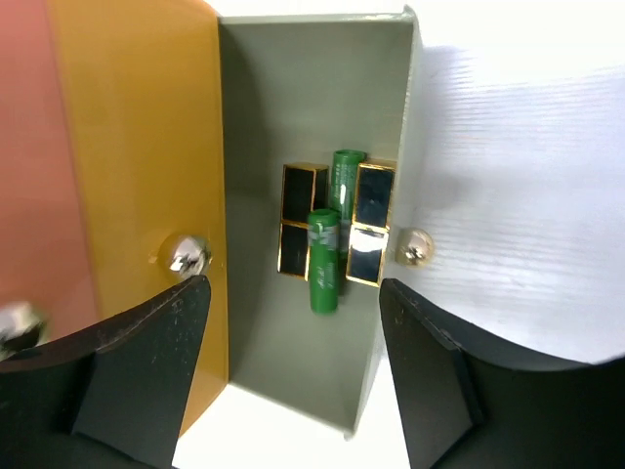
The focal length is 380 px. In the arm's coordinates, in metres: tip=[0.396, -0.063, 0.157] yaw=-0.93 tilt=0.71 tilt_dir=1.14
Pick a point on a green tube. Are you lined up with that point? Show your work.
Green tube: at (324, 219)
Spot straight below the gripper: (357, 231)
Offset right in the image: about -0.019 m
Offset up in the image: about 0.007 m
Image right, in the arm's axes = (cos(yaw), sin(yaw)) = (cos(-0.93), sin(-0.93)) = (0.598, -0.802)
Image up, in the arm's axes = (-sin(yaw), cos(yaw)) = (0.802, 0.598)
Move = offset right * image right + offset up * image up = -0.019 * (0.598, -0.802) + 0.007 * (0.802, 0.598) = (-0.006, 0.019) m
Goal = tip + move = (0.396, -0.063) + (-0.006, 0.019) = (0.390, -0.044) m
Length of the move = sqrt((-0.006)^2 + 0.019^2) = 0.01992 m
Lined up (within 0.02 m)? 0.01992 < 0.02, so yes
